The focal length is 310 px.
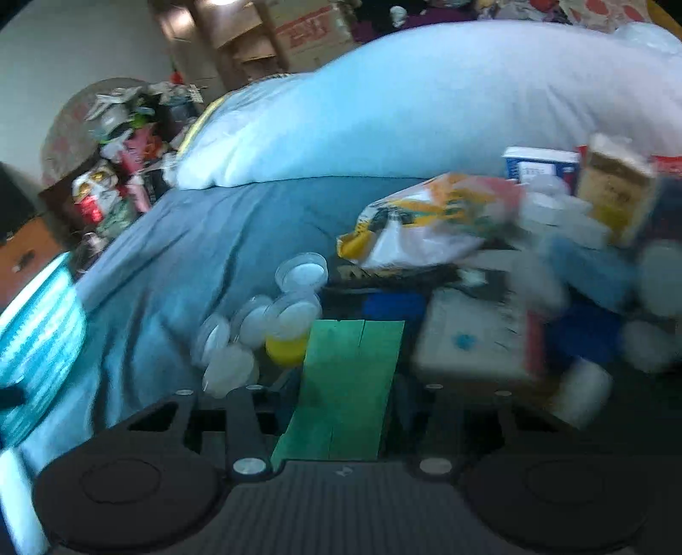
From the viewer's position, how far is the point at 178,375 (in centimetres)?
21.5

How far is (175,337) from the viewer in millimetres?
254

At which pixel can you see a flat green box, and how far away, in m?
[354,354], 0.126 m

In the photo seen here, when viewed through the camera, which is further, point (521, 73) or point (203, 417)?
point (521, 73)

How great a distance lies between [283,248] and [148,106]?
2105mm

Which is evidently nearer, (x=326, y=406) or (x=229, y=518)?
(x=229, y=518)

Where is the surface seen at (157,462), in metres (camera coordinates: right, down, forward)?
(-0.037, 0.035, 0.049)

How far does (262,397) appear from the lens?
0.091 metres

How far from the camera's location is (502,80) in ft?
0.903

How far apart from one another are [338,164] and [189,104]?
2.040 m

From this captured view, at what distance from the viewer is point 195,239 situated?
0.448 meters

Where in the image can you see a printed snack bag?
[426,222]

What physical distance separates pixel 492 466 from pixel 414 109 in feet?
1.393

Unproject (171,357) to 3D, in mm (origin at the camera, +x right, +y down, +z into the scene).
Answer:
(-139, 57, 235)

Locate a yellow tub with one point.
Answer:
(286,348)

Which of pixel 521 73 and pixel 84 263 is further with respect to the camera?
pixel 84 263

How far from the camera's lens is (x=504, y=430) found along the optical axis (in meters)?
0.061

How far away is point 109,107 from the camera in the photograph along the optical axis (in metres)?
1.341

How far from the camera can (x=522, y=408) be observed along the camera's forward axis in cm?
7.1

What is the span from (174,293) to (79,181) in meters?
1.585
